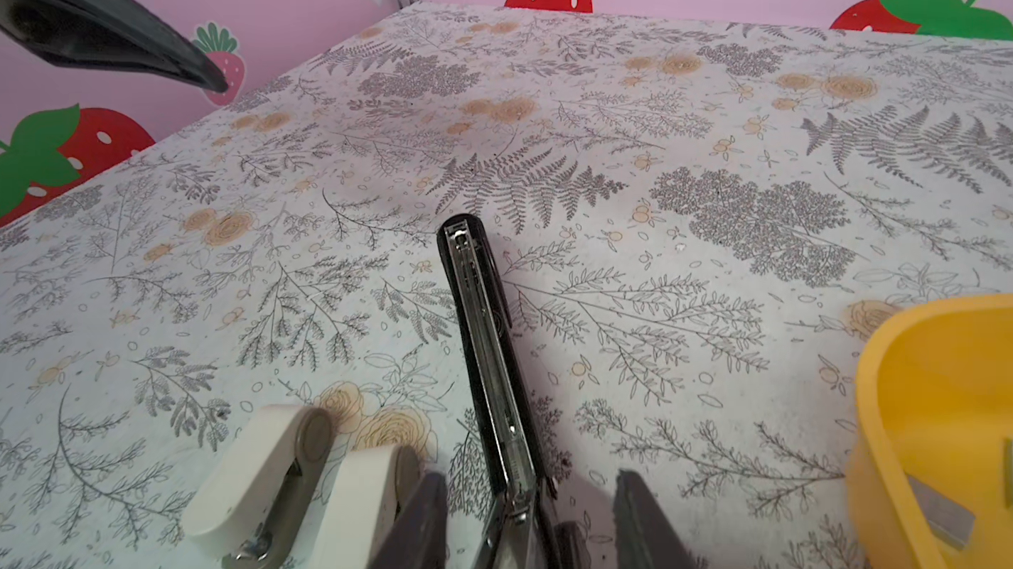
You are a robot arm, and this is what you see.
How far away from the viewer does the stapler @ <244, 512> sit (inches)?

7 inches.

